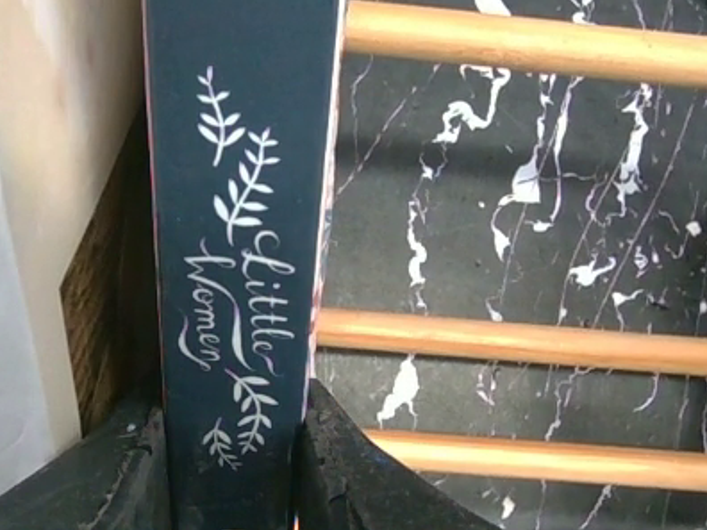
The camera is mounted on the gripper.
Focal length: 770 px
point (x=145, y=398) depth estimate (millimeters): 123
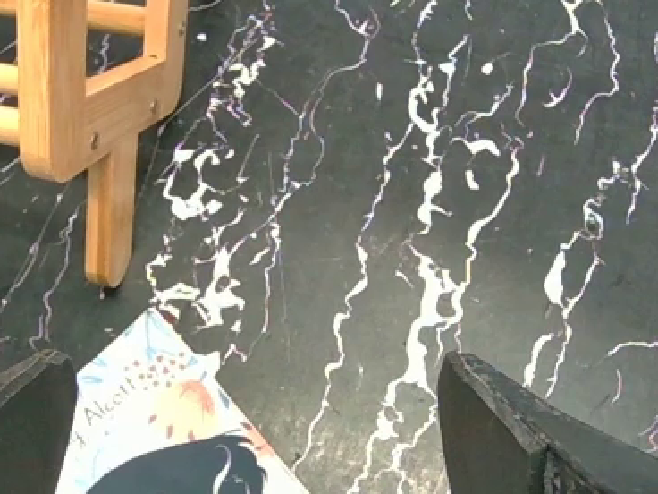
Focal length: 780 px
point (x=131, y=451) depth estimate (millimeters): 295
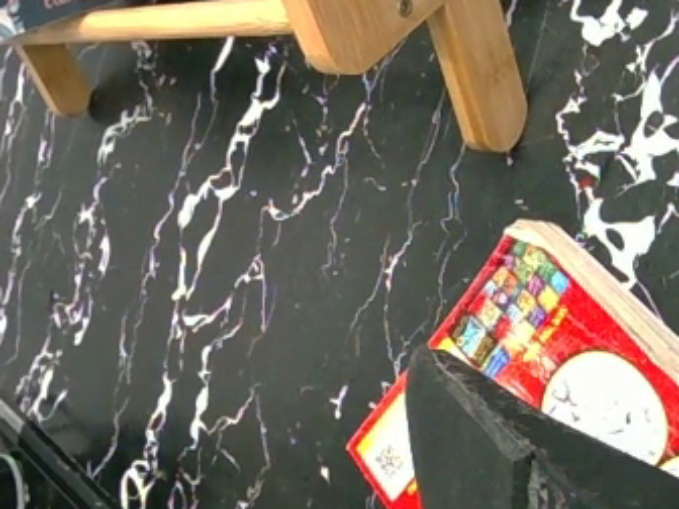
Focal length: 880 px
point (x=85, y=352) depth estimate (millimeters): 563
